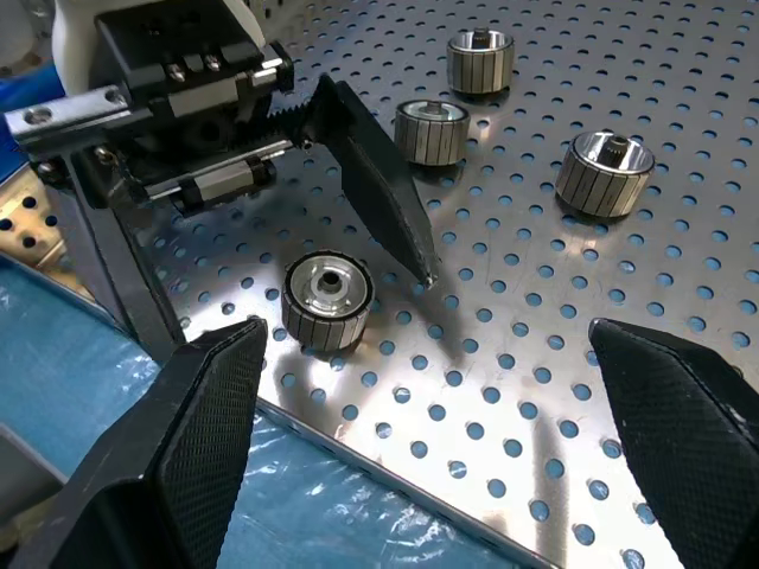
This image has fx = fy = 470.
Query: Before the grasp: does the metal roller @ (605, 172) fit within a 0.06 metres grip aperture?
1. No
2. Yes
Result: 2.
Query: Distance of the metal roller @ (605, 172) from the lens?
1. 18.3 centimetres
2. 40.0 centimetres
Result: 1.
